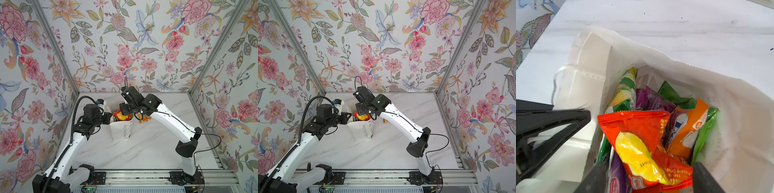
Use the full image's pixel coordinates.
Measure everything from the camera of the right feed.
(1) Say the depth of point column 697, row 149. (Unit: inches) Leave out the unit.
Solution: 8.9
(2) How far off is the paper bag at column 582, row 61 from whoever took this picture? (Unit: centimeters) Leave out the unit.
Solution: 16.6
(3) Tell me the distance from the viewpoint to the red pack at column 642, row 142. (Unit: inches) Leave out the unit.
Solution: 6.4
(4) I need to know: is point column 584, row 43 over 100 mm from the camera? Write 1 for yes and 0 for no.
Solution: 1
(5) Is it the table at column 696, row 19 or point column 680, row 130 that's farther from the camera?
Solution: table at column 696, row 19
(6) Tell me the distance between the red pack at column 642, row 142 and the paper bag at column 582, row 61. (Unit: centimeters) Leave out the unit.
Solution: 9.9
